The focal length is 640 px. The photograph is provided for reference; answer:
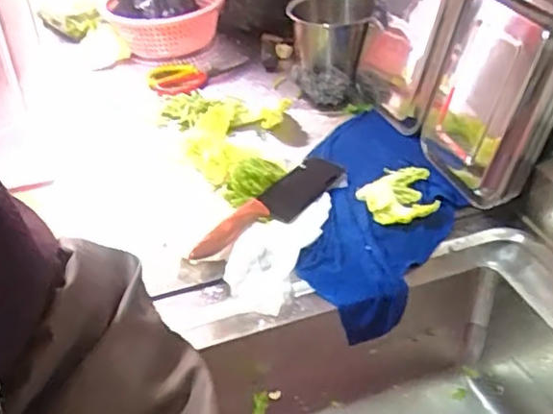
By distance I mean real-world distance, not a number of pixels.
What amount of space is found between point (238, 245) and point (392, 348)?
23.6 centimetres

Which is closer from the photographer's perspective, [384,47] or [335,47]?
[335,47]

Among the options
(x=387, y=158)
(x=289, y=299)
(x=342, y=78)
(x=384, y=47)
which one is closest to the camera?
(x=289, y=299)

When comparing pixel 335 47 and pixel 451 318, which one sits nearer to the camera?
pixel 451 318

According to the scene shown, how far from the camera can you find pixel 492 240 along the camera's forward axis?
825 millimetres

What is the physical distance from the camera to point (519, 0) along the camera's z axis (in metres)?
0.786

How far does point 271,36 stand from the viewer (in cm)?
139.7

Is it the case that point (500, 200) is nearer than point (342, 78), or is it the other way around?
point (500, 200)

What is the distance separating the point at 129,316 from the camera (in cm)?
32.2

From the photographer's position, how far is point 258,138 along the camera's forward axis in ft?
3.516

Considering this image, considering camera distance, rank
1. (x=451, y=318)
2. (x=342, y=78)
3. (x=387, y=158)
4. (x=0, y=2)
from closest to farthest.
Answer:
(x=451, y=318), (x=387, y=158), (x=342, y=78), (x=0, y=2)

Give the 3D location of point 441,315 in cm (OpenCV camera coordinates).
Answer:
(21.6, 14.2, 84.3)

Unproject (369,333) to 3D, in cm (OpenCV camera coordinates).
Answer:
(11.0, 15.0, 76.1)

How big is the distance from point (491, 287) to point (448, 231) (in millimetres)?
91

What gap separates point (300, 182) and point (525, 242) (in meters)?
0.306

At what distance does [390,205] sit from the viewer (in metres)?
0.845

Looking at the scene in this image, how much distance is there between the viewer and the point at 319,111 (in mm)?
1117

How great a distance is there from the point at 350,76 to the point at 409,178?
32.9 cm

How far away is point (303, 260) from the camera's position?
0.783 metres

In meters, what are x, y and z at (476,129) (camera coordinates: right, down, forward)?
(0.347, -0.135, 1.115)

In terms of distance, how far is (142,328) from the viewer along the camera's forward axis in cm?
32.2

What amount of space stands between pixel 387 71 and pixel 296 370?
869 millimetres

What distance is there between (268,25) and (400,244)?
800mm
